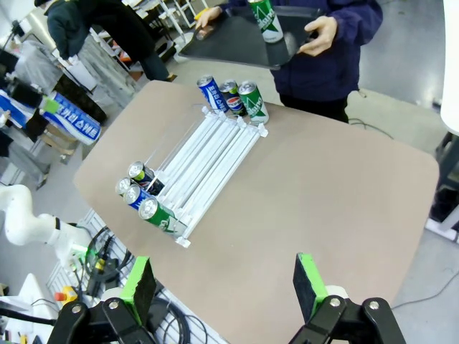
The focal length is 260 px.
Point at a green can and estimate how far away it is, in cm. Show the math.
Position in the image: (152, 211)
Opposite edges: (157, 226), (167, 208)
Size in pixels = √((167 − 157)² + (226 − 208)²) = 21 px
True size ≈ 4.6 cm
Depth = focal length × true size / size in pixels = 260 × 4.6 / 21 = 57.0 cm
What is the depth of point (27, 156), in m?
2.763
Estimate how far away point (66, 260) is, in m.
0.871
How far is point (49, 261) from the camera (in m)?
2.172
